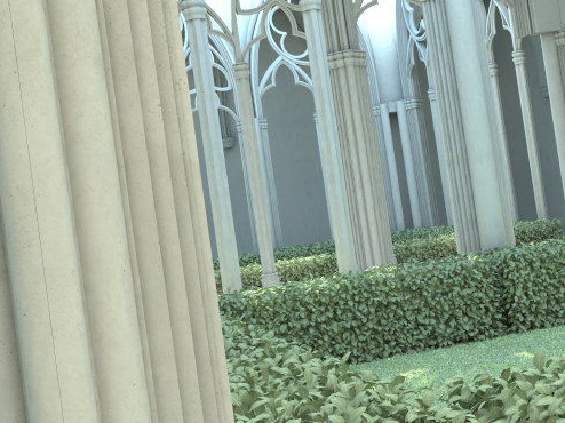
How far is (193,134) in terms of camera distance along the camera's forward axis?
7.55 feet

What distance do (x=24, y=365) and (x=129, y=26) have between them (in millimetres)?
731

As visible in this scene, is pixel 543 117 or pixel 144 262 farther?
pixel 543 117

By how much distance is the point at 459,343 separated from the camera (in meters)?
10.3

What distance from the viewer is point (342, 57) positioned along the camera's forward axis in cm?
1577

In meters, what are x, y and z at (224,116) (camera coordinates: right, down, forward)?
(-1.59, -2.65, 28.22)

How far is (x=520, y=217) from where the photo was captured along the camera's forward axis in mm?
28833

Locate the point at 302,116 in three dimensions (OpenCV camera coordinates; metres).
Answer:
(0.57, -2.72, 28.84)

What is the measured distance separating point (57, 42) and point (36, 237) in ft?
1.30

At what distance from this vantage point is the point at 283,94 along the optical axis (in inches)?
1132

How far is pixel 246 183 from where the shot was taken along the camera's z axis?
24195mm

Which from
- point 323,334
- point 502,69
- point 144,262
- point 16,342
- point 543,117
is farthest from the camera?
point 502,69

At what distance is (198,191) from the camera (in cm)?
230

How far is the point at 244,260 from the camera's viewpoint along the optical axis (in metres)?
23.0

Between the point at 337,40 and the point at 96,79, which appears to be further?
the point at 337,40

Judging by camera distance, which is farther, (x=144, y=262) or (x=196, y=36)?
(x=196, y=36)

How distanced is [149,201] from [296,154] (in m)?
26.6

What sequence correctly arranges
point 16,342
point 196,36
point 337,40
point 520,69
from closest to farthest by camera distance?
point 16,342, point 196,36, point 337,40, point 520,69

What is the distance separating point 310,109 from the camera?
2889 cm

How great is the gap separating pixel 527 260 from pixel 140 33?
874 centimetres

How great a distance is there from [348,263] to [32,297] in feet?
30.2

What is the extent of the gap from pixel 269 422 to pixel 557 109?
14.2 metres

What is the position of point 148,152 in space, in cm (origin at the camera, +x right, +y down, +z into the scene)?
(-29, -13, 220)
